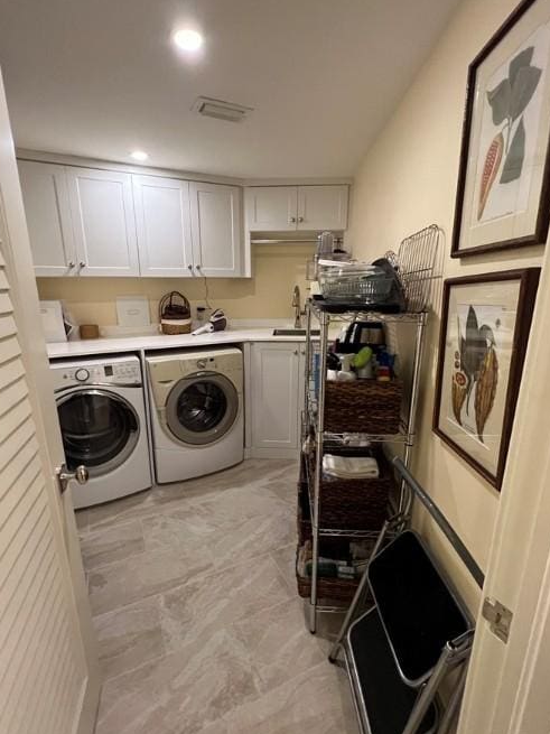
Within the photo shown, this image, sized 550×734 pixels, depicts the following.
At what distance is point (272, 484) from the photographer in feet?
8.11

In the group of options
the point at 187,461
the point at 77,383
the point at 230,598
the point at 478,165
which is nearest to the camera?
the point at 478,165

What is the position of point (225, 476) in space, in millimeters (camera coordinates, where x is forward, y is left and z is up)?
(2573, 387, -858)

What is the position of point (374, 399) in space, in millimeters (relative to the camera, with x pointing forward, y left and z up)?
(1201, -356, -119)

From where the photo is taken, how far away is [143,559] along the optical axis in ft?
5.84

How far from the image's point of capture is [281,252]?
122 inches

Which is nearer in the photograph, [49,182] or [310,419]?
[310,419]

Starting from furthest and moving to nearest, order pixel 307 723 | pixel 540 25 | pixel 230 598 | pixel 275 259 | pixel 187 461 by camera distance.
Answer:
pixel 275 259, pixel 187 461, pixel 230 598, pixel 307 723, pixel 540 25

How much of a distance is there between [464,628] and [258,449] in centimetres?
209

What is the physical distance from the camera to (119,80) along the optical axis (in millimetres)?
1387

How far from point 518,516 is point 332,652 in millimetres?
1229

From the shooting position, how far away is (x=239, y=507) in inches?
87.1

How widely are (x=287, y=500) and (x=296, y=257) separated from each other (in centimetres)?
211

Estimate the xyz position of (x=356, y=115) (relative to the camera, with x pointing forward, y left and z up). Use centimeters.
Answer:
(167, -40, 123)

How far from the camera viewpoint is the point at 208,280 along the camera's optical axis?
3046 millimetres

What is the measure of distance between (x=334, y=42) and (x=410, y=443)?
145 cm

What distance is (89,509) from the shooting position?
2.17 m

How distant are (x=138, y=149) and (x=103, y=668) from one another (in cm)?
268

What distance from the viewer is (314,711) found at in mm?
1138

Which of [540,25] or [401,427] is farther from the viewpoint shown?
[401,427]

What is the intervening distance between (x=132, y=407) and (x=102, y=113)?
63.2 inches

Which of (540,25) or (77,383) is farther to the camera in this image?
(77,383)

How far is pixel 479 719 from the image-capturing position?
21.6 inches
